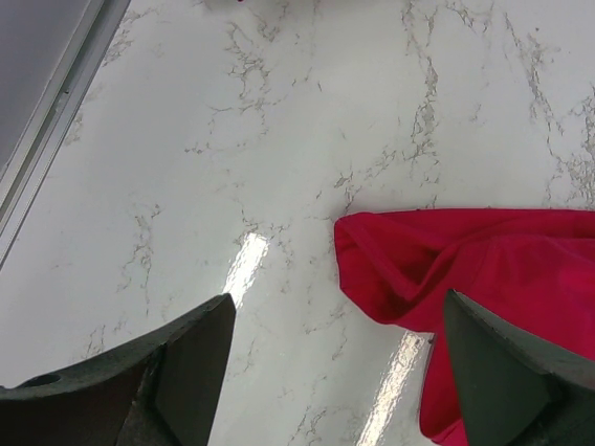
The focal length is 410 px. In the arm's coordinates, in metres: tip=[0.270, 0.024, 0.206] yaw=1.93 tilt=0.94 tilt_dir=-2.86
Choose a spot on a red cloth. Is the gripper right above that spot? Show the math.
Red cloth: pixel (571, 276)
Spot straight below the gripper: (315, 288)
Offset right in the picture ≈ 0.186 m
Offset up in the picture ≈ 0.009 m
Picture right, in the arm's axes = (cos(yaw), sin(yaw)) = (cos(1.93), sin(1.93)) = (-0.352, 0.936)
Picture up, in the arm's axes = (-sin(yaw), cos(yaw)) = (-0.936, -0.352)
Move = offset right × picture right + offset up × picture up = 0.186 × (-0.352, 0.936) + 0.009 × (-0.936, -0.352) = (-0.074, 0.171) m
New position = tip + move = (0.270, 0.024) + (-0.074, 0.171) = (0.196, 0.195) m
Distance to move = √((-0.074)² + 0.171²) = 0.186 m
Lined up (within 0.02 m)? 0.186 ≥ 0.02, so no
